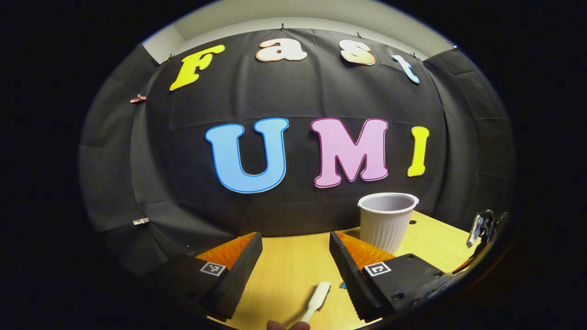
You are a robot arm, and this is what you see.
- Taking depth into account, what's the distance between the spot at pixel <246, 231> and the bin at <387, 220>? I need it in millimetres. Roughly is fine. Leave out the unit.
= 593
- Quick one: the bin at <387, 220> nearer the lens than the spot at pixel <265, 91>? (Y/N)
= Y
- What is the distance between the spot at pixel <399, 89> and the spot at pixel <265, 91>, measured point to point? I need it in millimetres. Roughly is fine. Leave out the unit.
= 698
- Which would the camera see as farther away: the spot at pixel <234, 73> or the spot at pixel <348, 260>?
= spot at pixel <234, 73>
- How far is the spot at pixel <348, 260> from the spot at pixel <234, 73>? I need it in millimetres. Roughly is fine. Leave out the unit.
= 726
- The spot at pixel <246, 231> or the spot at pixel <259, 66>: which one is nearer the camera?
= spot at pixel <259, 66>
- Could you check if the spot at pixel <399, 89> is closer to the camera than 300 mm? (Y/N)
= N
